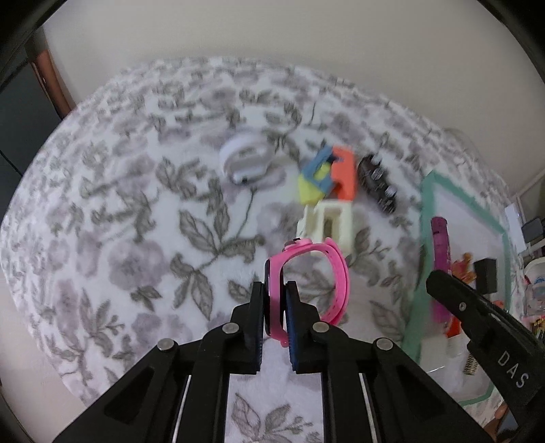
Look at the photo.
With pixel rows counted downward from the top edge, which has the larger row number, the pink watch or the black toy car? Answer in JSON.
Answer:
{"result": "the pink watch"}
Does the black toy car fall inside the right half of the frame? Answer in JSON.
Answer:
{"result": "yes"}
Asked to hand over the right-hand one of the two as seen in the picture, which would you give, the white toy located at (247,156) or the black toy car? Answer in JSON.
Answer:
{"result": "the black toy car"}
